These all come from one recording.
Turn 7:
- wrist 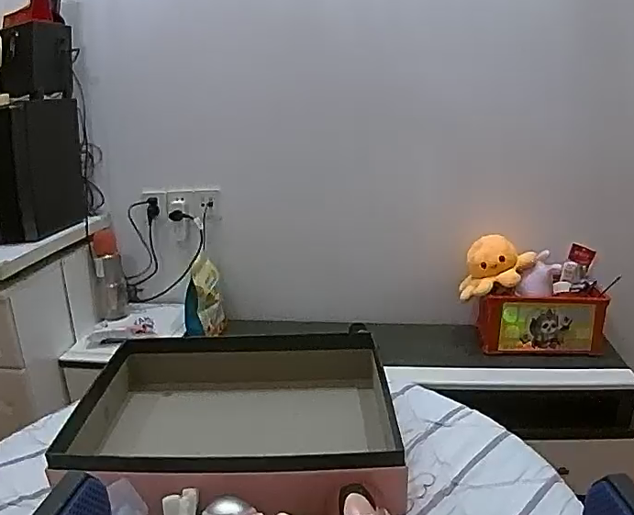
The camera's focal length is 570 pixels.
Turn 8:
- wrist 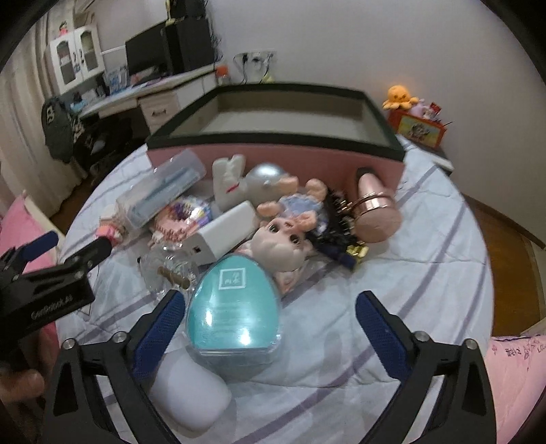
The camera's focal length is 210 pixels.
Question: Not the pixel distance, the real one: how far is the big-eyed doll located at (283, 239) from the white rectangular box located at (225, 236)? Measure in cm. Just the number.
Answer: 4

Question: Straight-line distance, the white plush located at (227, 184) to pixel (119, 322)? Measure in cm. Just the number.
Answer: 15

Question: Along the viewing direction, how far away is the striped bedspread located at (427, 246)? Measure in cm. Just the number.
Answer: 16

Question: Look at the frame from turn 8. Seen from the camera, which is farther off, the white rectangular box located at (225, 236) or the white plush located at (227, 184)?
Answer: white plush

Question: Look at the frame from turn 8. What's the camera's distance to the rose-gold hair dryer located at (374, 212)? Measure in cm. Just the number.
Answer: 15

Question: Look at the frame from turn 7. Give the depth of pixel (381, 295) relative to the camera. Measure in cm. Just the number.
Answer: 161

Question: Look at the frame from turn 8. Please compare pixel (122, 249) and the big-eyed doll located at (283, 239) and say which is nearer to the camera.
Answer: big-eyed doll located at (283, 239)

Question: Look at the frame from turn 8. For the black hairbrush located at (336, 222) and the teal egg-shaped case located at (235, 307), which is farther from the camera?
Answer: black hairbrush

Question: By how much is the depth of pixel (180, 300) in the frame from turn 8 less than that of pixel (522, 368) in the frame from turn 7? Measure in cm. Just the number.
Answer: 120

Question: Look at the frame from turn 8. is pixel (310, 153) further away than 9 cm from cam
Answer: Yes.

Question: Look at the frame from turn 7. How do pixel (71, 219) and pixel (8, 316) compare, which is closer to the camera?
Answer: pixel (8, 316)

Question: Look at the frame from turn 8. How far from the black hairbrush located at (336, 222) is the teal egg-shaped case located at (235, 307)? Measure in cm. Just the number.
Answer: 9

